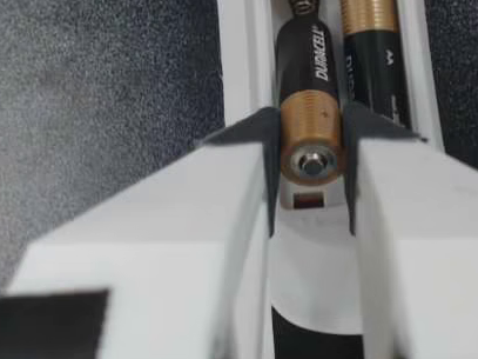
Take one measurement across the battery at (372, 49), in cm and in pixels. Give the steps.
Real size: about 1.3 cm
Edges: (344, 53), (401, 46)
Size in the image = sqrt((401 - 344)^2 + (53 - 46)^2) = 57 px
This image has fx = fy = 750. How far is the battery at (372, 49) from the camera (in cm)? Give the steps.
Distance from the camera = focal length * real size / size in the image = 750 * 1.3 / 57 = 17.1 cm
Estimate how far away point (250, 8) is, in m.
0.180
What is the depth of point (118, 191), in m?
0.194
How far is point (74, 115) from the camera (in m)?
0.198
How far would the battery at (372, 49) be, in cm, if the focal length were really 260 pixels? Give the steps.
Distance from the camera = focal length * real size / size in the image = 260 * 1.3 / 57 = 5.9 cm
